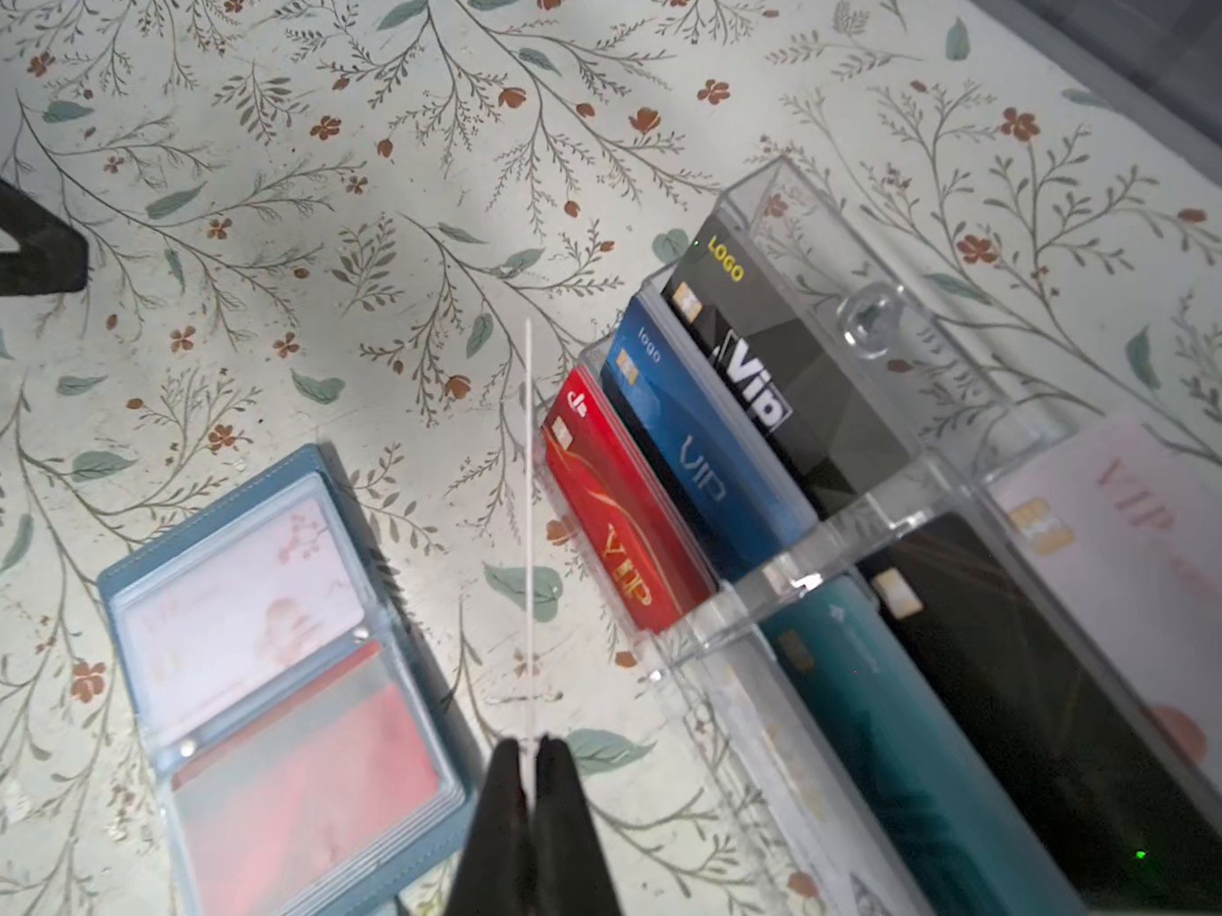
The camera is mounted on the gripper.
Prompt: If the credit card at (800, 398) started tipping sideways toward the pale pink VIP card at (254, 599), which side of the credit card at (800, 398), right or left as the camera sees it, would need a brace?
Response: left

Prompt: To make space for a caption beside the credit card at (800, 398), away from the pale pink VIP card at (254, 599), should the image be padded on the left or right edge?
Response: right

